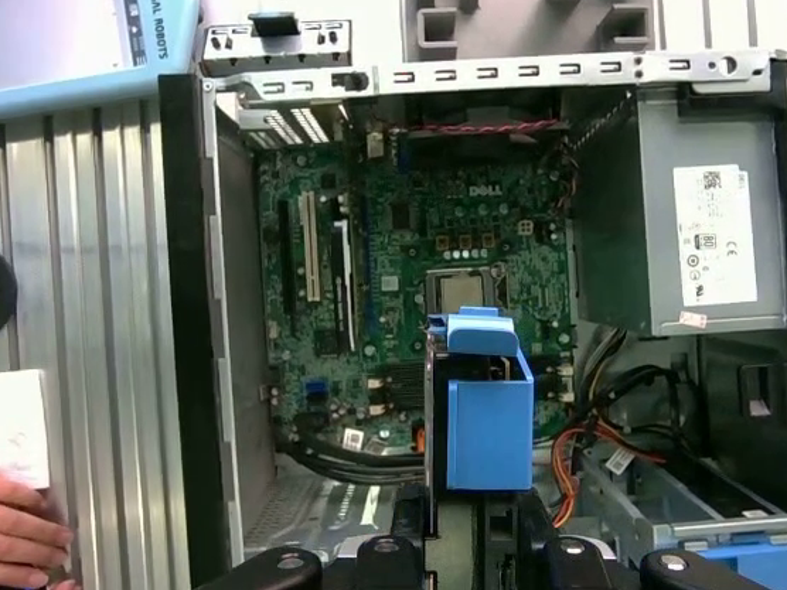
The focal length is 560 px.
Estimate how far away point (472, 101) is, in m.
0.303
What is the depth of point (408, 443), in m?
0.440
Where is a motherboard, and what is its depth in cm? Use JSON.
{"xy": [394, 229], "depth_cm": 44.6}
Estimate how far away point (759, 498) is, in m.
0.346
